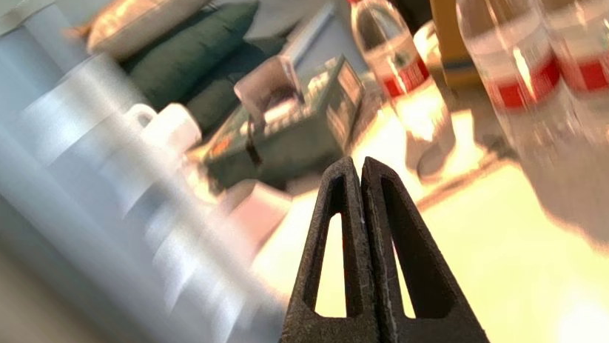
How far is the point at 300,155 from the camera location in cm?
77.9

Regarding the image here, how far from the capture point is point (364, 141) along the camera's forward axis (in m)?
0.783

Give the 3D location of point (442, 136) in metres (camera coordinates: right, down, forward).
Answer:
(0.182, -0.046, 0.635)

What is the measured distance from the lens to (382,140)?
2.470 feet

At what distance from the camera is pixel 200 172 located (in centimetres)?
85.2

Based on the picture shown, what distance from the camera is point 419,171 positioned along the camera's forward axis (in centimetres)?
61.1

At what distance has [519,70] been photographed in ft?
1.438

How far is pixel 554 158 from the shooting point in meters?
0.490

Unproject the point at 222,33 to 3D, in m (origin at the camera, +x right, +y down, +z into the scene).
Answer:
(-0.237, -0.395, 1.409)

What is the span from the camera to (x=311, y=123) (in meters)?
0.758
